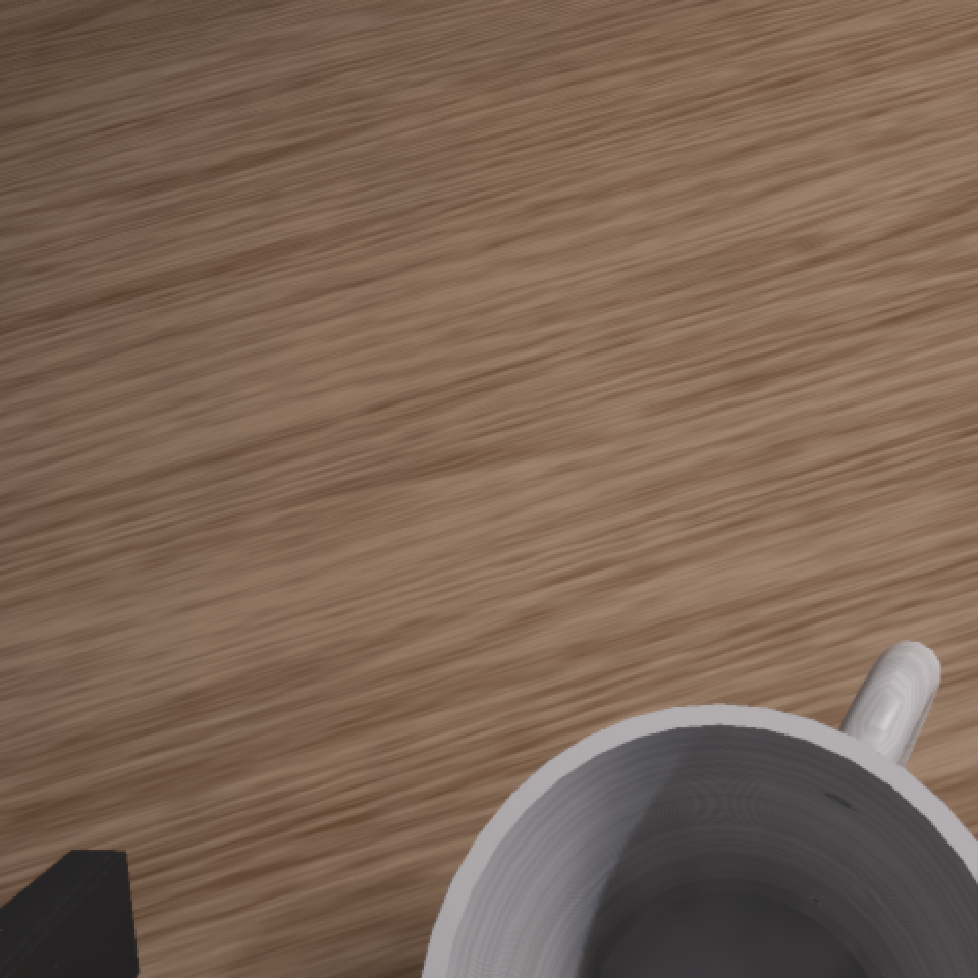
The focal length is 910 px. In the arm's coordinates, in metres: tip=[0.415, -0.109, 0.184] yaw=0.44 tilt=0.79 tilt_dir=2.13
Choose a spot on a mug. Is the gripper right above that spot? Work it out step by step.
Mug: pixel (736, 854)
Where the gripper would land if lowered vertically: below the image
Gap right in the image: about 0.014 m
Gap up in the image: about 0.025 m
Image right, in the arm's axes = (cos(yaw), sin(yaw)) = (cos(0.44), sin(0.44)) = (0.905, 0.426)
Image up, in the arm's axes = (-sin(yaw), cos(yaw)) = (-0.426, 0.905)
Move = gap right * image right + gap up * image up = 0.014 * (0.905, 0.426) + 0.025 * (-0.426, 0.905) = (0.002, 0.029) m
Target = tip + move = (0.415, -0.109) + (0.002, 0.029) = (0.417, -0.080) m
Length of the move = sqrt(0.002^2 + 0.029^2) = 0.029 m
Lined up (within 0.02 m)? 0.029 >= 0.02, so no
